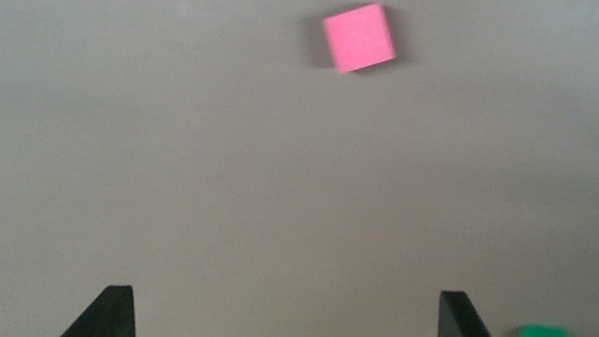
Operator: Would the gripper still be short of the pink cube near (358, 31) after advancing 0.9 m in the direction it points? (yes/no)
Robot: No
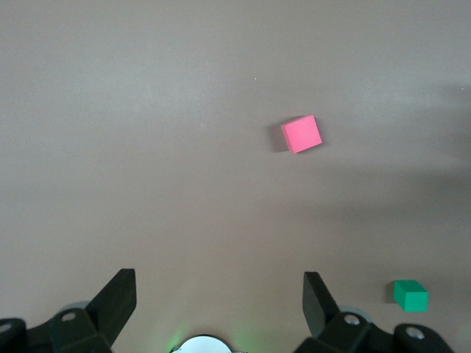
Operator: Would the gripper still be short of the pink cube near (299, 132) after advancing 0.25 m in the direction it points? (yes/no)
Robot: Yes
